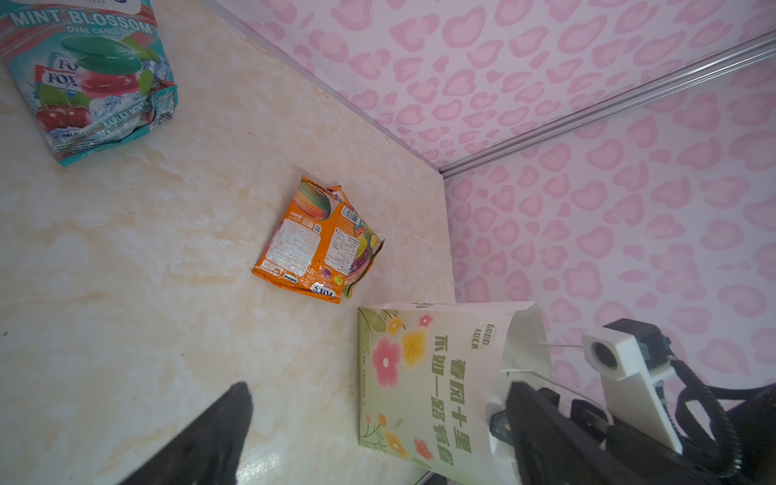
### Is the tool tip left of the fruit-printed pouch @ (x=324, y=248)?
No

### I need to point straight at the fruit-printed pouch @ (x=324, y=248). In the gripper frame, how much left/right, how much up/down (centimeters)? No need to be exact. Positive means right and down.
-7, 10

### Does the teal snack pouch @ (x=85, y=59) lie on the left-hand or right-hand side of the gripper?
left

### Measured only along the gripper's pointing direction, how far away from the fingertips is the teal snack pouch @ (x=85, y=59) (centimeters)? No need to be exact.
22

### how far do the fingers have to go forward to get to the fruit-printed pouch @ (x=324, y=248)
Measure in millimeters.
298

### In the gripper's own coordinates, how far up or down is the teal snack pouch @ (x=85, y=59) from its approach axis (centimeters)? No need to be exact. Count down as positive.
-12

